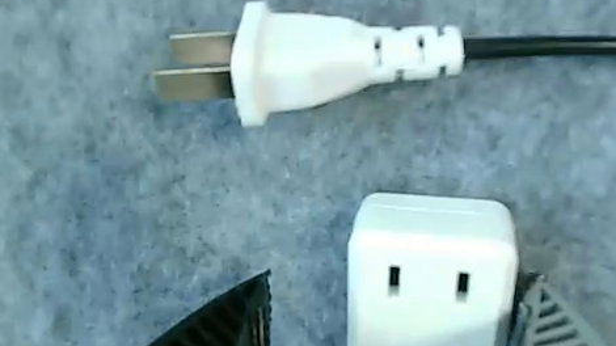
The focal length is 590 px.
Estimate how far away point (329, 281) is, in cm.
14.7
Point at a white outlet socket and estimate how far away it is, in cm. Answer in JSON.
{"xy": [430, 330], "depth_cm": 13.0}
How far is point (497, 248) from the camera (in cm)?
12.0
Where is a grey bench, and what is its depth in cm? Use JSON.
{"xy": [42, 197], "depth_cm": 16.4}
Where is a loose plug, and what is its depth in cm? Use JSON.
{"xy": [306, 59], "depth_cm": 12.0}
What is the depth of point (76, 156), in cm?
15.6
